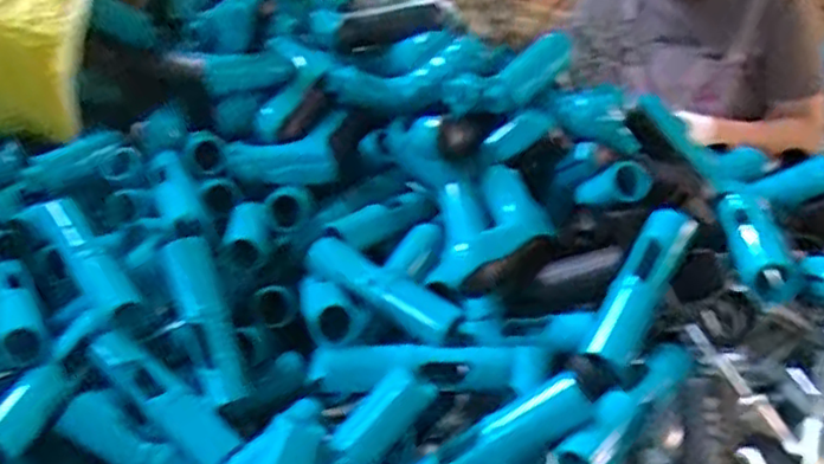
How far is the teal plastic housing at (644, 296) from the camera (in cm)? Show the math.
Edge pixels: (678, 211), (604, 360)
Physical size ≈ 11.0 cm
Size in the image = √((678 − 604)² + (360 − 211)²) = 166 px
Focal length ≈ 790 px
Distance from the camera = focal length × physical size ÷ size in the image = 790 × 11.0 ÷ 166 = 52.3 cm
